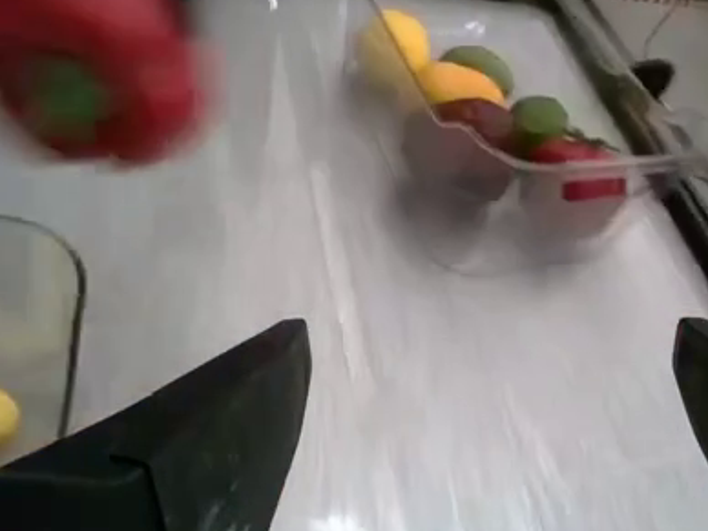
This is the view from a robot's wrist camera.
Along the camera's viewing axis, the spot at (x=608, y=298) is 37.4cm out.
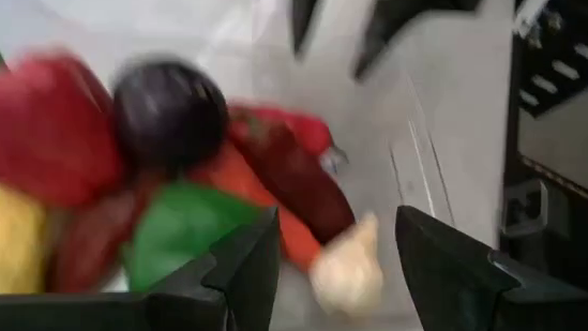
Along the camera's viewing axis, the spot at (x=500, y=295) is 5.6cm out.
